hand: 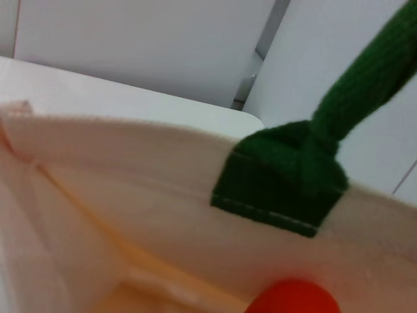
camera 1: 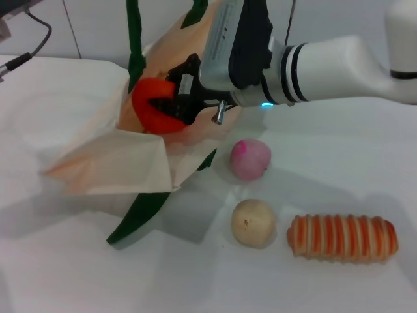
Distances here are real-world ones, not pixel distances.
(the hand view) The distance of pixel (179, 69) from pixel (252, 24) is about sixteen centimetres.
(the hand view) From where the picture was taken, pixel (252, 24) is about seventy-three centimetres away.
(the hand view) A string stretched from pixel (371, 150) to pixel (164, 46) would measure forty centimetres.
